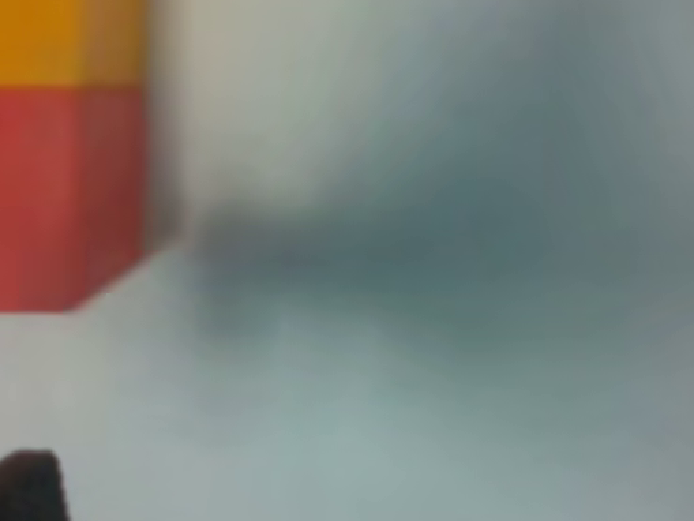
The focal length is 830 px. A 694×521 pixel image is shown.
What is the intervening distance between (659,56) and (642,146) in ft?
0.060

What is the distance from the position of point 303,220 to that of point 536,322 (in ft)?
0.183

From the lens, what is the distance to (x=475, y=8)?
0.169 metres

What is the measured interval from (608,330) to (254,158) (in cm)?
8.5

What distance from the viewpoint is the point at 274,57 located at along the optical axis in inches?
6.79

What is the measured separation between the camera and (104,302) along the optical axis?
0.183m

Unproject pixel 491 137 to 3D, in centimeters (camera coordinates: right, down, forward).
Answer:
(3.0, -2.6, 17.4)

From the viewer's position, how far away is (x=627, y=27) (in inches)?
6.64

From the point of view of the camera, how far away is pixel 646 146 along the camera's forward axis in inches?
6.81

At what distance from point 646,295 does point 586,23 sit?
0.193 ft

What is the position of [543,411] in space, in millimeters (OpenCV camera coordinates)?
(44, 34, 185)

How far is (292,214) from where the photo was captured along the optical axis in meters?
0.179

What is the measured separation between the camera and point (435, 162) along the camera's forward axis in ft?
0.575

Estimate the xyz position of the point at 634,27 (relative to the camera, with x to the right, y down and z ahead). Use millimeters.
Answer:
(58, -47, 169)

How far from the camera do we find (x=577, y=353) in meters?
0.182

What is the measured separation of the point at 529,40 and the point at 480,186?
0.031 meters

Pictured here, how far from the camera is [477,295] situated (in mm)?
180

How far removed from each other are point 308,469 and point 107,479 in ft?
0.151
